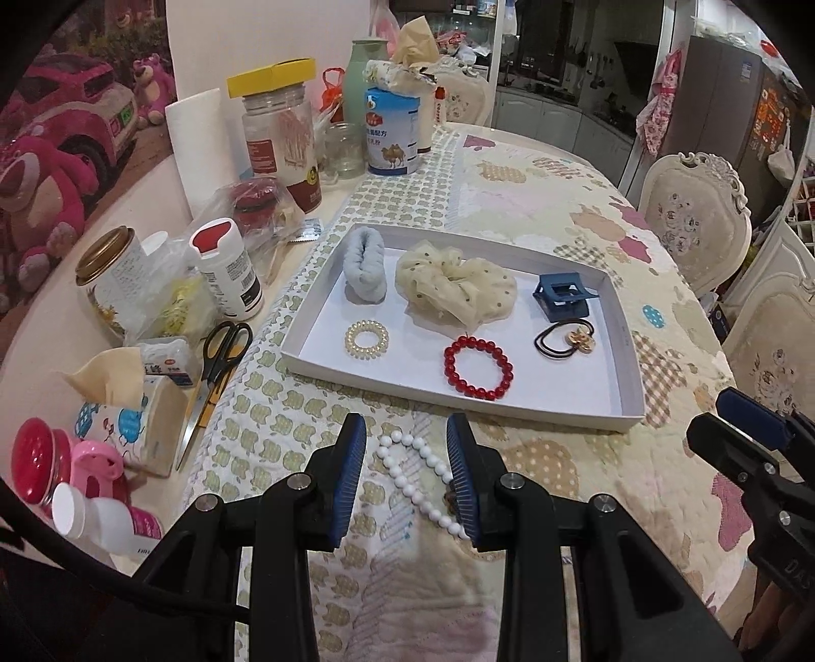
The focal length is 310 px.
will need to grip the pale blue scrunchie located at x=363, y=265, how wide is it
Measure in cm. 4.0
What's the z-distance of the white bottle located at x=219, y=249 from the camera? Measure in cm. 24.5
How far away from the viewer does the pale blue scrunchie located at x=363, y=265 sit? Measure in cm. 30.7
